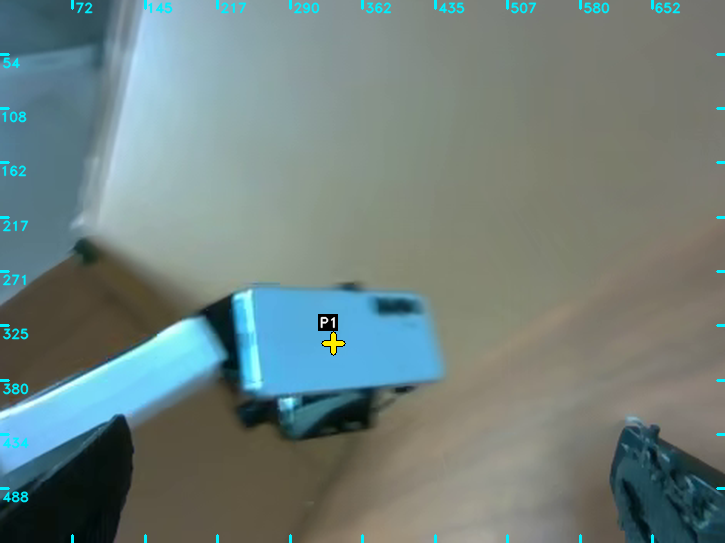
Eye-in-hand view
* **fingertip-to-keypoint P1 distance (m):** 0.236
